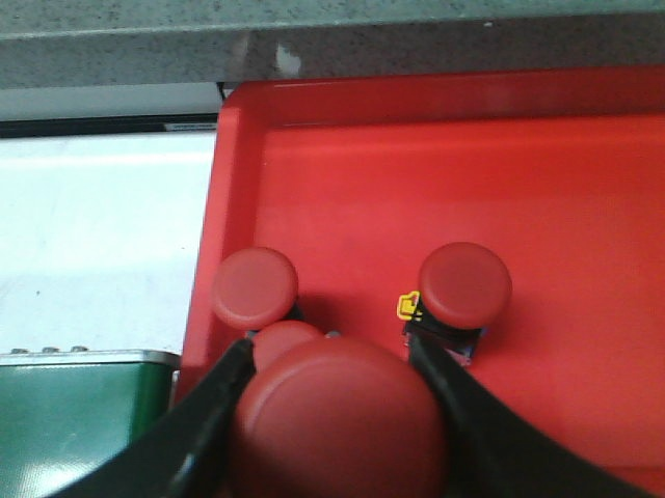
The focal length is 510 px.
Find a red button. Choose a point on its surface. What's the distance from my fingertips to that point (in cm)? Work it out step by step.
Where the fingertips would meet: pixel (342, 377), depth ≈ 11.7 cm
Red button: pixel (464, 279), depth ≈ 21.6 cm
Forward = object depth - fingertip depth = 21.6 - 11.7 = 9.9 cm
Right of the fingertips ≈ 5.4 cm
Down from the fingertips ≈ -1.4 cm
Straight-line distance = sqrt(forward^2 + right^2 + down^2) = sqrt(9.9^2 + 5.4^2 + (-1.4)^2) = 11.4 cm
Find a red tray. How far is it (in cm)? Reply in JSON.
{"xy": [349, 175], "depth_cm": 33.3}
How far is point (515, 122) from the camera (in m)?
0.34
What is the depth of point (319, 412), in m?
0.08
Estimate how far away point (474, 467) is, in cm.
6.9
